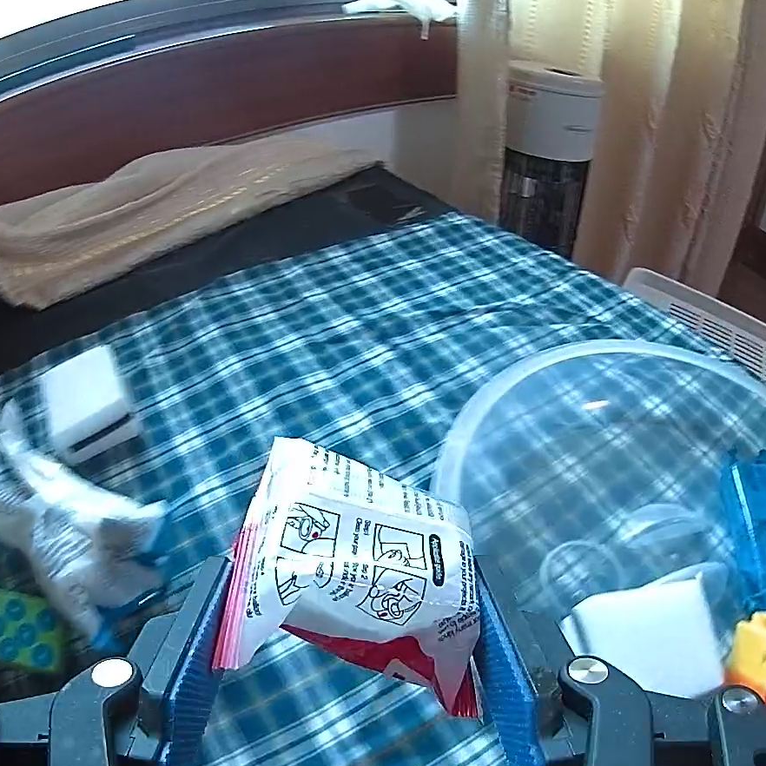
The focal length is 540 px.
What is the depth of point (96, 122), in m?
0.371
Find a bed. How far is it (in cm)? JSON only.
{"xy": [317, 375], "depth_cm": 29.7}
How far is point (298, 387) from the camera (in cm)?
29.0
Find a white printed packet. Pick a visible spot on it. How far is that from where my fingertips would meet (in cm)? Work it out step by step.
Where the fingertips would meet: at (354, 569), depth ≈ 13.1 cm
White printed packet: at (363, 582), depth ≈ 9.7 cm
Ahead = object depth - fingertip depth = 9.7 - 13.1 = -3.4 cm
Right of the fingertips ≈ 0.2 cm
Down from the fingertips ≈ -0.6 cm
Distance = √(ahead² + right² + down²) = √((-3.4)² + 0.2² + (-0.6)²) = 3.5 cm
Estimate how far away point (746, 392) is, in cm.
24.1
